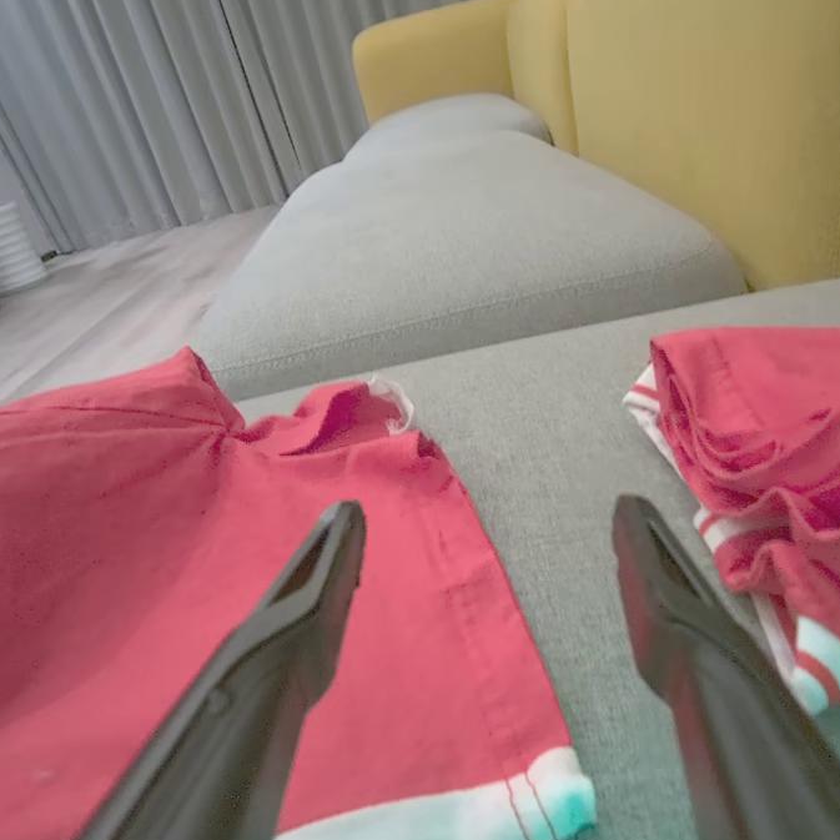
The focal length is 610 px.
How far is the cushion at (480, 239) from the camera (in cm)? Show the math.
Physical size: about 48.7 cm
Edge pixels: (219, 294), (661, 202)
Size in pixels = sqrt((661 - 219)^2 + (294 - 202)^2) = 451 px
Distance = focal length * physical size / size in pixels = 610 * 48.7 / 451 = 65.9 cm
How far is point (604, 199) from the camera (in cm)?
66.4
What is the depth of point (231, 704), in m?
0.07
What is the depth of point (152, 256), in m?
2.82
